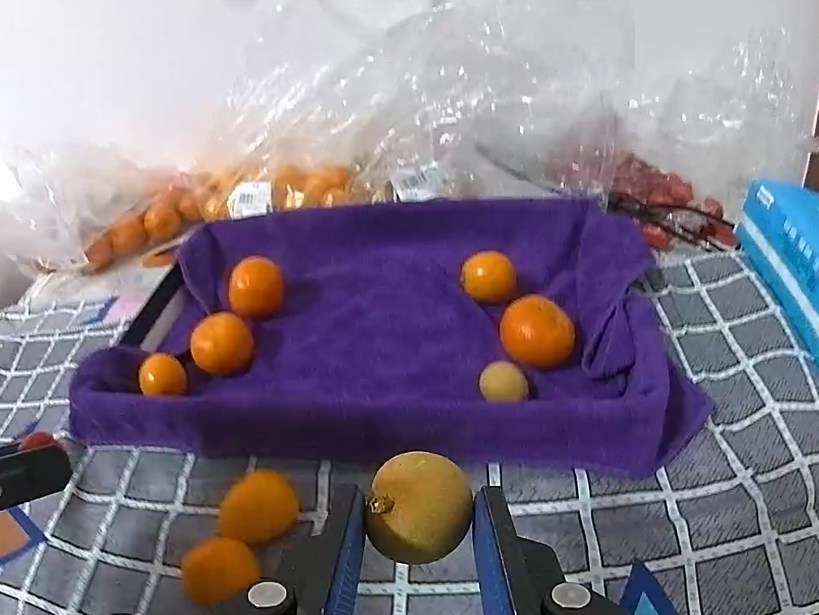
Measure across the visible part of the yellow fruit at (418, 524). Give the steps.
Physical size ≈ 2.8 cm
Edge pixels: (416, 565), (422, 452)
Size in pixels = √((422 - 416)² + (565 - 452)²) = 113 px
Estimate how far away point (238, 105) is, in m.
0.398
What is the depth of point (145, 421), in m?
0.258
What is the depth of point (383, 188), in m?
0.402
